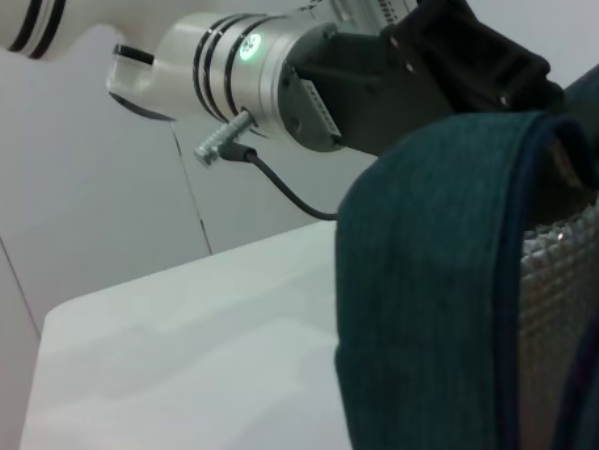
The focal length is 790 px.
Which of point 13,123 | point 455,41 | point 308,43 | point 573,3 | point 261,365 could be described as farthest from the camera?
point 13,123

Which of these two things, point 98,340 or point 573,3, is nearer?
point 98,340

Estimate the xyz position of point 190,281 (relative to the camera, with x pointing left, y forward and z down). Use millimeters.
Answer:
(98, 710, 51)

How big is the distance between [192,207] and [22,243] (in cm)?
32.2

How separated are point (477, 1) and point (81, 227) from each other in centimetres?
86.2

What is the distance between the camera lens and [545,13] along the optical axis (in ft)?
2.719

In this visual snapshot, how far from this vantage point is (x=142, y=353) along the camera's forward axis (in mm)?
582

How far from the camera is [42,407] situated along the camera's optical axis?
52.9 cm

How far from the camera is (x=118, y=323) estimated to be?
2.117ft

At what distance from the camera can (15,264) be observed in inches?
58.80

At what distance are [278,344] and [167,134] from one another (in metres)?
0.952

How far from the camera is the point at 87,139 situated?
143.9cm

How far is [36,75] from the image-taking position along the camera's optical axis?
4.585 ft

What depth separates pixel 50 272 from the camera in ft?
4.940

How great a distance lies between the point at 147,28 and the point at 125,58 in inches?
0.99

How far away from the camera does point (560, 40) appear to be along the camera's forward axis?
0.819 meters

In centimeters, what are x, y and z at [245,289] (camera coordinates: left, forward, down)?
(4.5, 66.6, 5.4)

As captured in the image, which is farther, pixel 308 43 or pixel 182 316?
pixel 182 316

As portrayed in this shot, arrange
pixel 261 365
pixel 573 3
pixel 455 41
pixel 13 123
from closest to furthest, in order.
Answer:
pixel 455 41
pixel 261 365
pixel 573 3
pixel 13 123

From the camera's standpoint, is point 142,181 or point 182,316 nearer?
point 182,316

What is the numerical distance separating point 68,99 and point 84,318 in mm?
835

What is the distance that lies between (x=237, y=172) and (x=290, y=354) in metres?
0.966

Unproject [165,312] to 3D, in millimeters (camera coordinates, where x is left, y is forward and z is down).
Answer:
(110, 649, 72)
